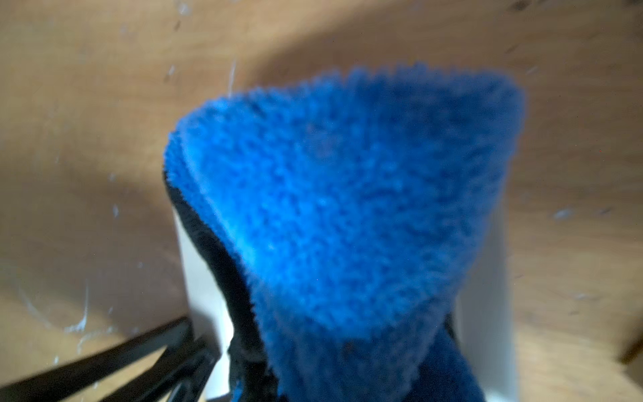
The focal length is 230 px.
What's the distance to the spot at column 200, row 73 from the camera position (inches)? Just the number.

4.9

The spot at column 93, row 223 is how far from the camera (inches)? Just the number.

6.1

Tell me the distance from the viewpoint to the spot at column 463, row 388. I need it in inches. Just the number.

2.4

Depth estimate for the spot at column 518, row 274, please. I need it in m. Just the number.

0.092

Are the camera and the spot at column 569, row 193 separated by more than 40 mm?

Yes

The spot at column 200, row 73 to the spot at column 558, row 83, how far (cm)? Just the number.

16.2

